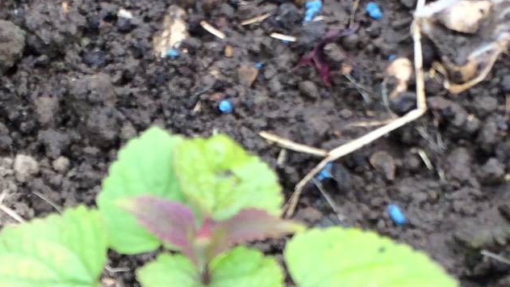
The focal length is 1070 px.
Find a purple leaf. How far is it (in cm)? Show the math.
Pixel: (248, 229)
Endpoints: (211, 236), (303, 225)
Size in pixels = sqrt((303 - 211)^2 + (236 - 225)^2) = 93 px
True size: about 1.8 cm
Distance = focal length * true size / size in pixels = 1070 * 1.8 / 93 = 20.7 cm
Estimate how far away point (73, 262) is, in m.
0.22
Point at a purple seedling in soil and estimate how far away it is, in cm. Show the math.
Pixel: (320, 53)
Endpoints: (315, 68), (340, 29)
Size in pixels = sqrt((340 - 315)^2 + (68 - 29)^2) = 46 px
True size: about 1.3 cm
Distance = focal length * true size / size in pixels = 1070 * 1.3 / 46 = 30.2 cm
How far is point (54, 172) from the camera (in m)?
0.28
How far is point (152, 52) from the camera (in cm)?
29.7
